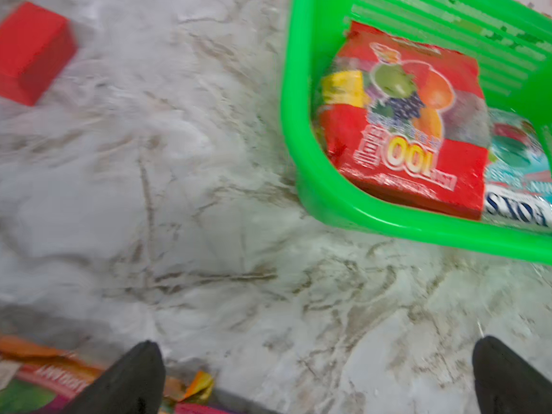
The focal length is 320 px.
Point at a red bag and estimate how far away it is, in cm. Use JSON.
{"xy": [403, 121], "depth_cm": 24.4}
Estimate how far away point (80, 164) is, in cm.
21.1
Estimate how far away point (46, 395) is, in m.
0.143
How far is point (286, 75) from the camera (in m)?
0.181
